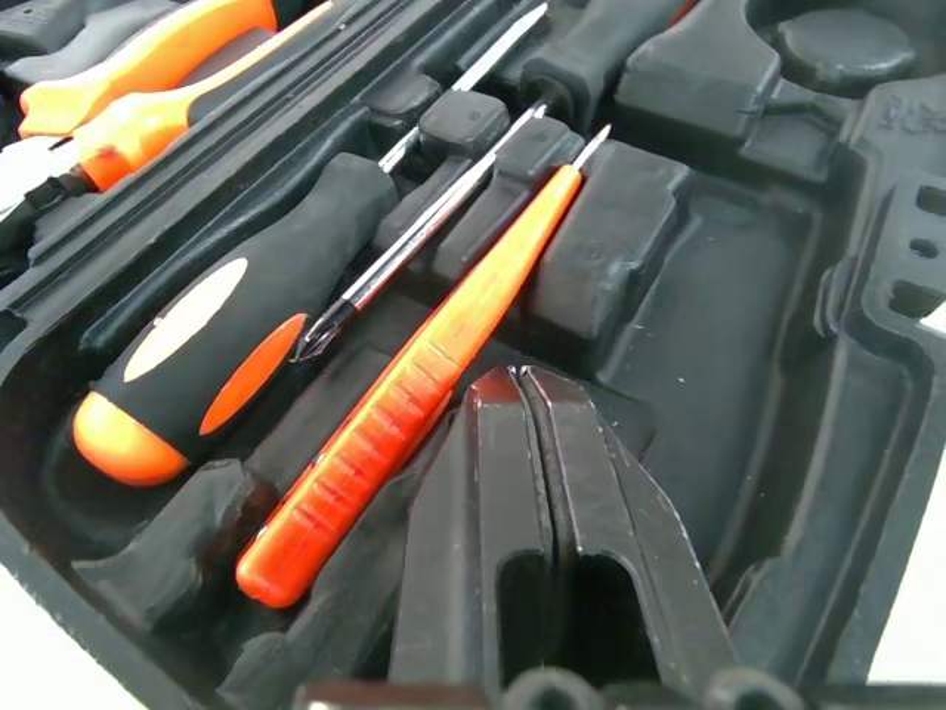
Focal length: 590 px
Tell me how wide the small orange screwdriver at <414, 386> is. Give it in centimetres. Reply in plain English. -> Roughly 1.2 cm.
Give an estimate of the overall length of the small orange screwdriver at <414, 386>. Give it in centimetres. Reply in plain English. -> I make the small orange screwdriver at <414, 386> about 10.3 cm.
Let me know the depth of the orange-and-black handle at <194, 355>. Give it in centimetres. Reply in plain English. -> I'd estimate 10.6 cm.
Measure the straight-line distance from the orange-and-black handle at <194, 355> to the small orange screwdriver at <414, 386>. Give it in centimetres. Reply in plain English. -> About 4.1 cm, straight-line.
